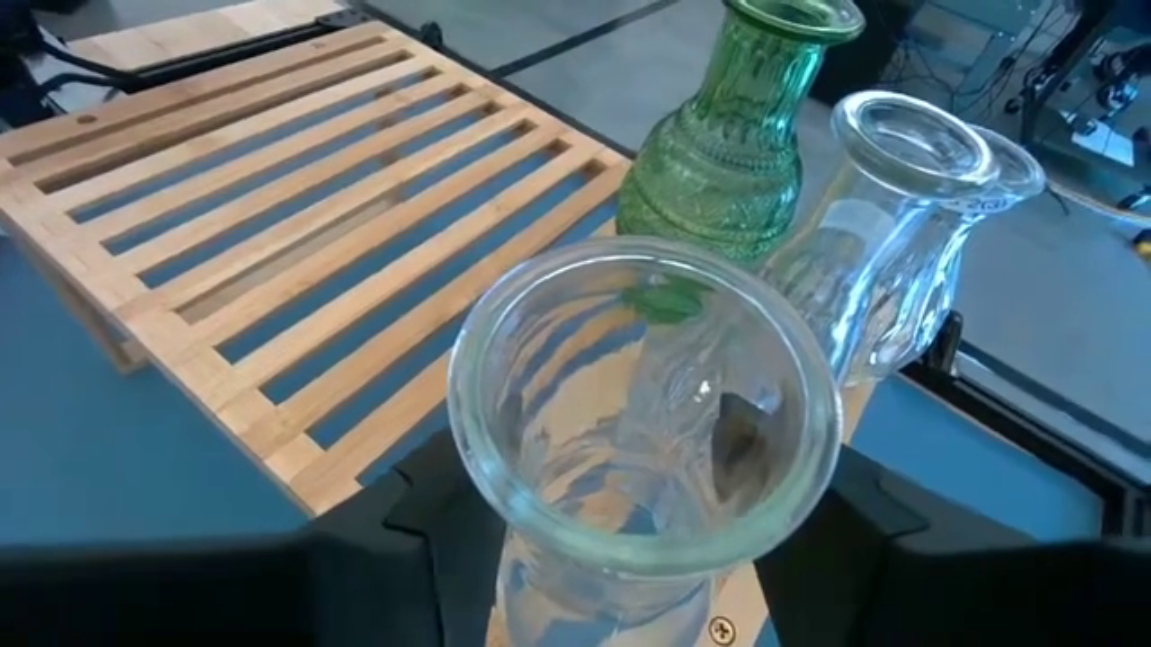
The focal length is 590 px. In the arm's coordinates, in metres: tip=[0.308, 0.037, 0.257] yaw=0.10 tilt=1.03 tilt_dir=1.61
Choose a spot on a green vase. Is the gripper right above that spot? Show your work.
Green vase: at (731, 133)
Going straight down, the gripper lands at: (629, 420)
Error right in the picture ≈ 0.049 m
Error up in the picture ≈ 0.133 m
Picture right, in the arm's axes = (cos(yaw), sin(yaw)) = (cos(0.10), sin(0.10)) = (0.995, 0.100)
Picture up, in the arm's axes = (-sin(yaw), cos(yaw)) = (-0.100, 0.995)
Move = error right × picture right + error up × picture up = 0.049 × (0.995, 0.100) + 0.133 × (-0.100, 0.995) = (0.035, 0.137) m
Target = tip + move = (0.308, 0.037) + (0.035, 0.137) = (0.343, 0.174) m
Distance to move = √(0.035² + 0.137²) = 0.141 m
Lined up (within 0.02 m)? 0.141 ≥ 0.02, so no
